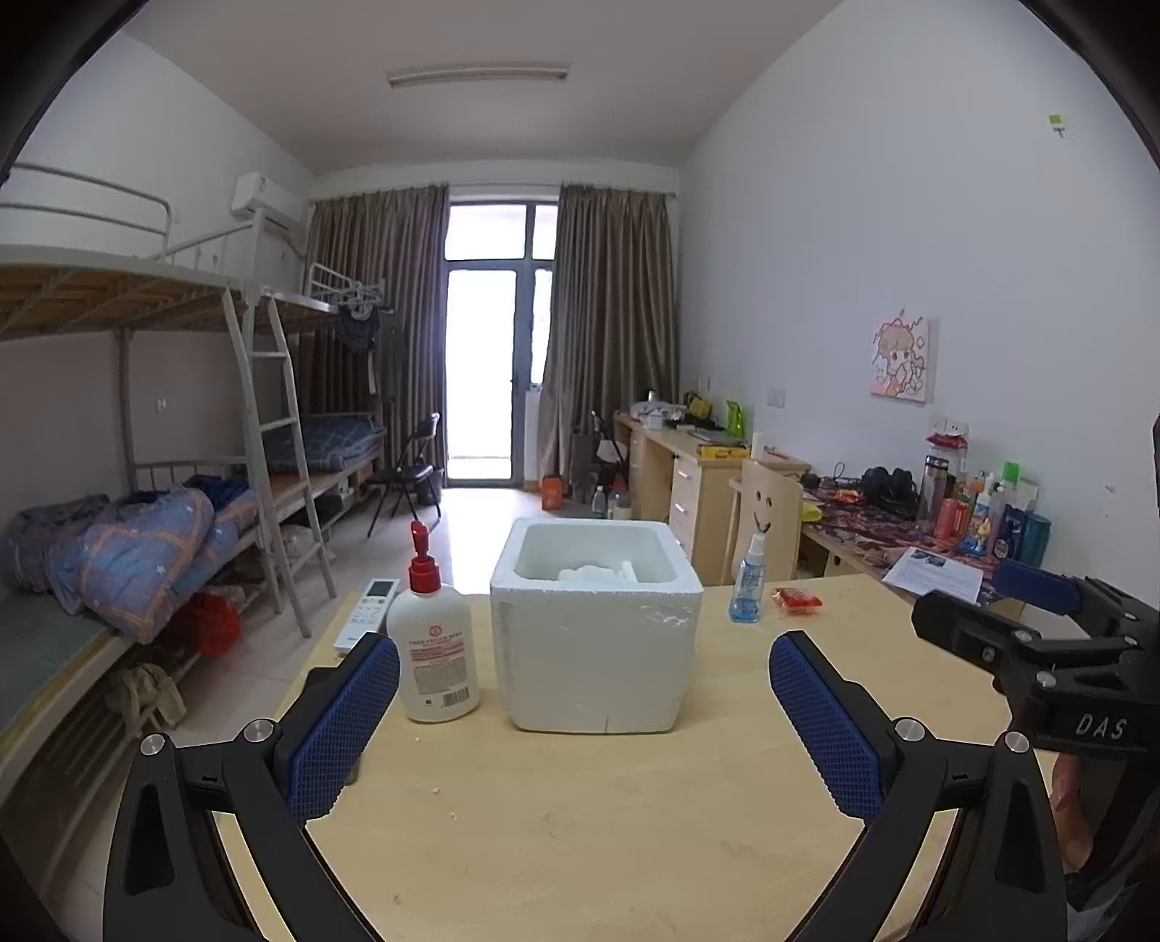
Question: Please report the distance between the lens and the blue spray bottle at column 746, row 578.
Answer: 58.9 cm

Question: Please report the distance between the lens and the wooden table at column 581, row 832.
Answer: 28.0 cm

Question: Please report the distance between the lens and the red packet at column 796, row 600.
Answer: 61.4 cm

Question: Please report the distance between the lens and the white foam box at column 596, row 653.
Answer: 36.1 cm

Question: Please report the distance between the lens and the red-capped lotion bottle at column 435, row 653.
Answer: 36.5 cm

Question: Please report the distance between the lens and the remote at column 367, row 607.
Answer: 54.6 cm

